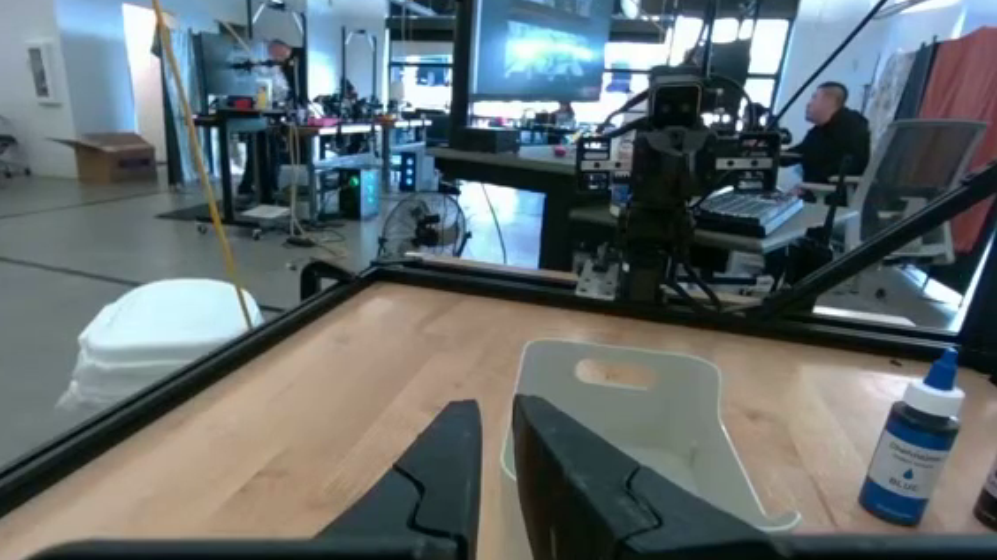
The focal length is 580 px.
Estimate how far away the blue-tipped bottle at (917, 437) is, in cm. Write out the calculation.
True span ≈ 11.8 cm
Opposite edges: (884, 517), (954, 350)
Apparent span = √((954 - 884)² + (517 - 350)²) = 181 px
Distance from the camera = focal length × true span / apparent span = 580 × 11.8 / 181 = 37.8 cm
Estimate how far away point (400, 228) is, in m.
3.52
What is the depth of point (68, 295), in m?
3.11
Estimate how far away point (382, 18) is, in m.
4.86
